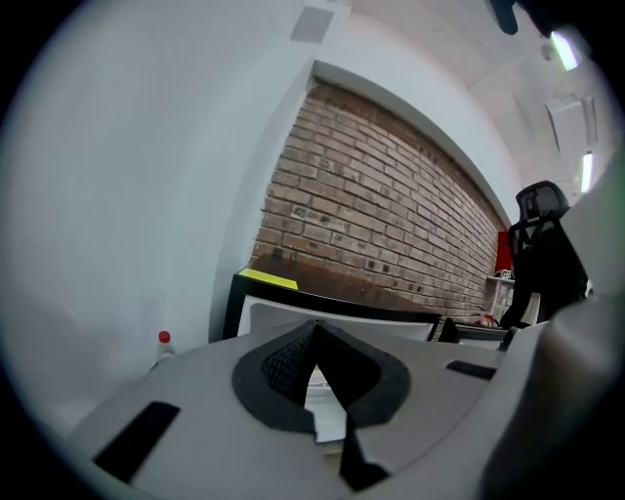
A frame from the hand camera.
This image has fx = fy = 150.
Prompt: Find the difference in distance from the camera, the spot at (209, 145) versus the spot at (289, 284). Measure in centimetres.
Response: 9.5 cm more distance.

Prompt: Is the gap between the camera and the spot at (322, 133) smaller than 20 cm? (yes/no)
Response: no

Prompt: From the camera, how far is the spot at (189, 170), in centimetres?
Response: 28.7 cm from the camera.

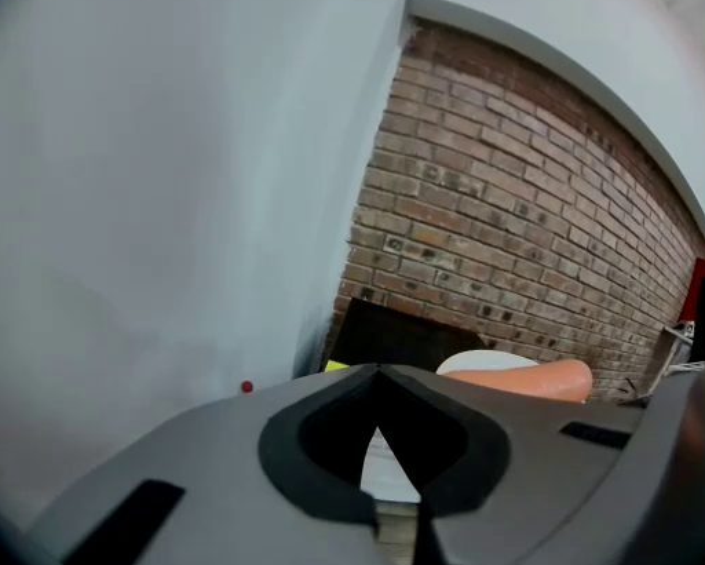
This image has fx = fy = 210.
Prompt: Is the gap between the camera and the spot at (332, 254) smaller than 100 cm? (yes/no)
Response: yes

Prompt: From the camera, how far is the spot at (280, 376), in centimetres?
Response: 54.6 cm from the camera.

